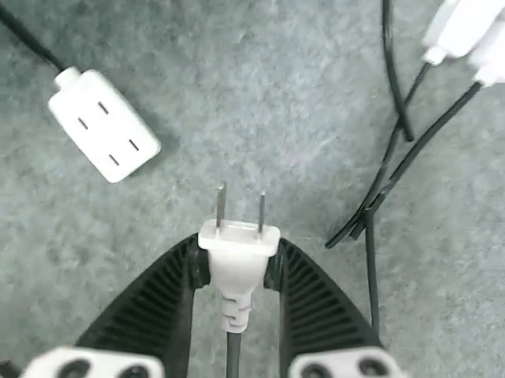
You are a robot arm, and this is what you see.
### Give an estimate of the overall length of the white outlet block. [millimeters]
Roughly 57 mm at its longest.

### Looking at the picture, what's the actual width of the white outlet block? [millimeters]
roughly 32 mm

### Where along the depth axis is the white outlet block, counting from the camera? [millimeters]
It's about 171 mm away.

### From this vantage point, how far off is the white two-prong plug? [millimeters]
It's roughly 120 mm from the lens.

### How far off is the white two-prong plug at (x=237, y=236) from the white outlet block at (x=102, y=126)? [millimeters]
Approximately 96 mm.

